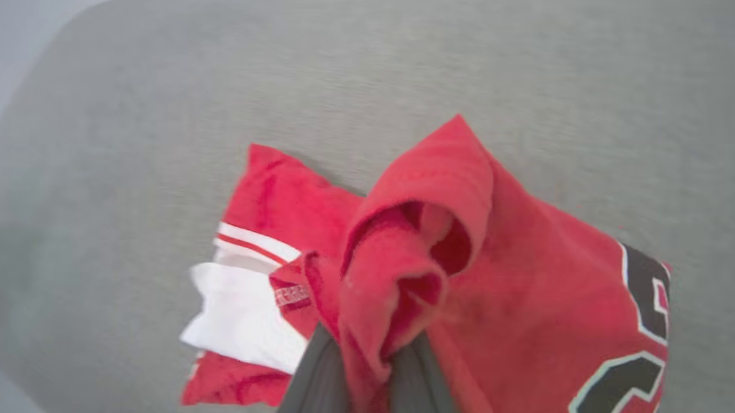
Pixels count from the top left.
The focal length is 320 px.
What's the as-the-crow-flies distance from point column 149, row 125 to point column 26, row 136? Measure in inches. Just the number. 9.7
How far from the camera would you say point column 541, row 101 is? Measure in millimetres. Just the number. 219
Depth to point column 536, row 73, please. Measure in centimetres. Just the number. 23.0
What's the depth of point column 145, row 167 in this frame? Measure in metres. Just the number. 0.300
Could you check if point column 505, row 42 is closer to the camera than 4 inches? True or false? false
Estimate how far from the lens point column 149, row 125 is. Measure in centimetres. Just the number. 32.3
